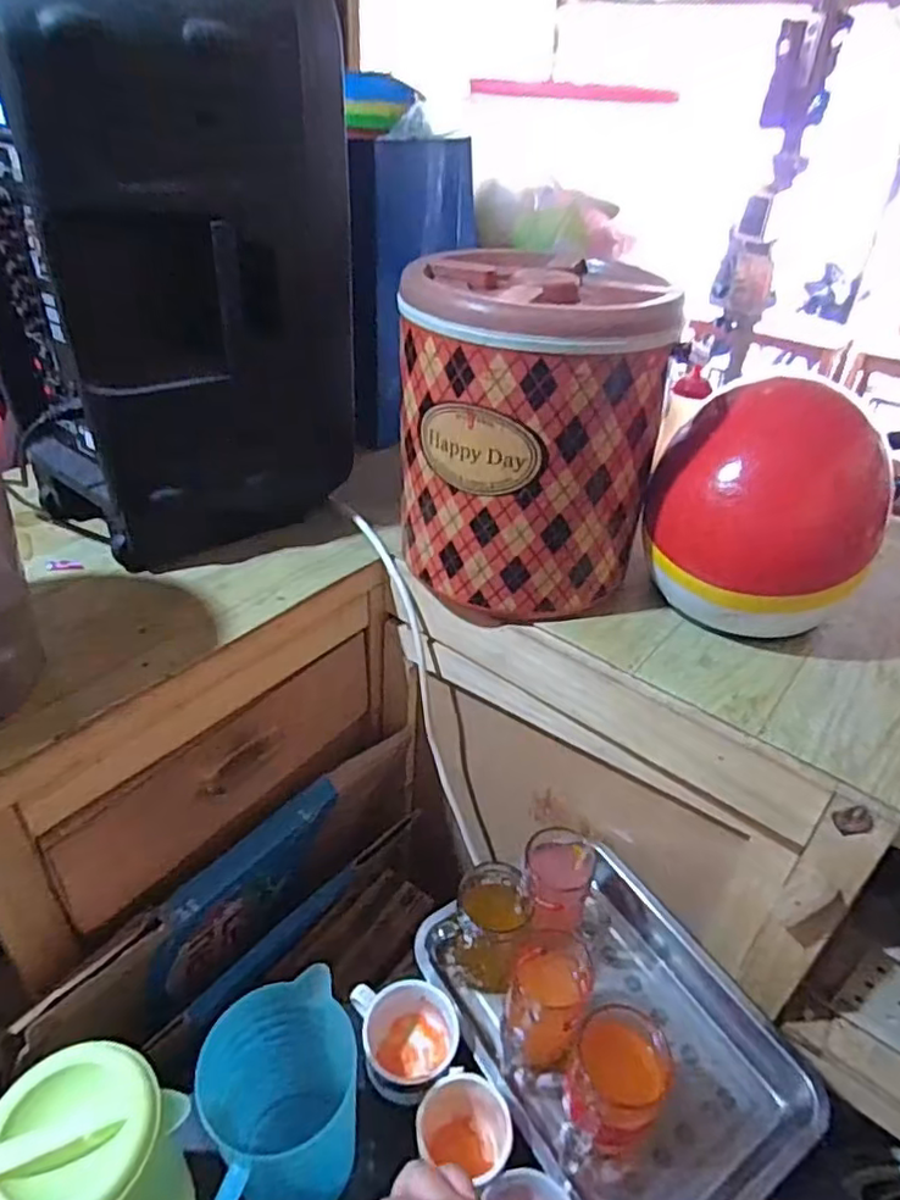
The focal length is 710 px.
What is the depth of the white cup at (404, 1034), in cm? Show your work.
Edge pixels: (404, 979), (404, 1105)
Physical size ≈ 11.7 cm
Size in the image = 1105 - 979 = 126 px
Depth = focal length × physical size / size in the image = 710 × 11.7 / 126 = 65.9 cm
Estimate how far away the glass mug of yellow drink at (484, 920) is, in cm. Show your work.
Edge pixels: (506, 864), (470, 986)
Physical size ≈ 12.9 cm
Size in the image = √((506 - 470)² + (986 - 864)²) = 127 px
Depth = focal length × physical size / size in the image = 710 × 12.9 / 127 = 72.1 cm
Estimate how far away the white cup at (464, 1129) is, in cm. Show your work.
Edge pixels: (476, 1074), (476, 1187)
Physical size ≈ 9.6 cm
Size in the image = 1187 - 1074 = 113 px
Depth = focal length × physical size / size in the image = 710 × 9.6 / 113 = 60.3 cm
